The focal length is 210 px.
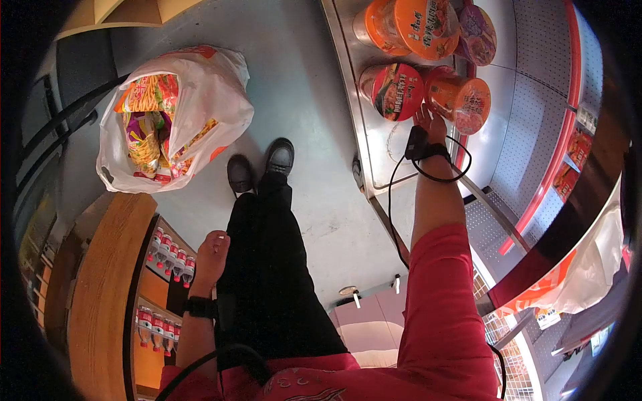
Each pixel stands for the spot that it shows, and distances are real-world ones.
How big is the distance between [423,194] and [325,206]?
0.67 m

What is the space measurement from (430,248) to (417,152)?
0.582 feet

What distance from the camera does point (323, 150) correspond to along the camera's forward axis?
0.77m

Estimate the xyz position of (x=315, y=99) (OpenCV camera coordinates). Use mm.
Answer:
(-34, -324, 629)

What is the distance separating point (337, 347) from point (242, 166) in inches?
25.11

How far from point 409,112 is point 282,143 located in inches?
17.07

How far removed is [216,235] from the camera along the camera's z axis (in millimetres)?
376

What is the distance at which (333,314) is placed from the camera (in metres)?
1.73

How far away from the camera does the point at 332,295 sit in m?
1.73

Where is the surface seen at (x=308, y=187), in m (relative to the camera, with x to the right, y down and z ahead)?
(-0.070, -0.041, 0.850)

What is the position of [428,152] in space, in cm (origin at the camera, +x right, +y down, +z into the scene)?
(18.4, -8.0, 32.9)

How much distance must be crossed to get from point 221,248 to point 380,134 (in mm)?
505

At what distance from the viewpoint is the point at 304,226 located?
3.264 ft

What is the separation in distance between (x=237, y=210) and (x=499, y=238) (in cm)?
130.9

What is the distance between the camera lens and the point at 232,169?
679mm

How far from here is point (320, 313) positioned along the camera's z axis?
430 millimetres

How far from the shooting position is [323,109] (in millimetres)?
660

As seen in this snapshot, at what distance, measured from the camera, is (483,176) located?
860 mm
